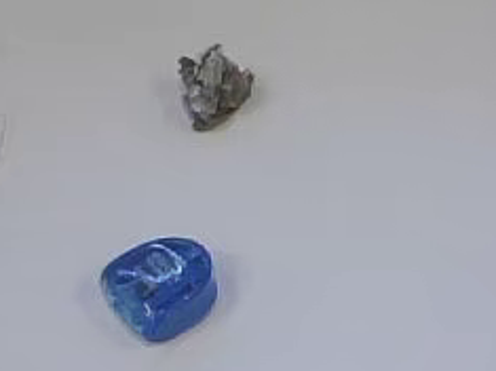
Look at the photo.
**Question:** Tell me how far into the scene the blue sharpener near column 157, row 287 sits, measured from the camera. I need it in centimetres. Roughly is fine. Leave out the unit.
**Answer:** 39

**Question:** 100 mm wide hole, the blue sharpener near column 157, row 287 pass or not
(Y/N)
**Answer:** Y

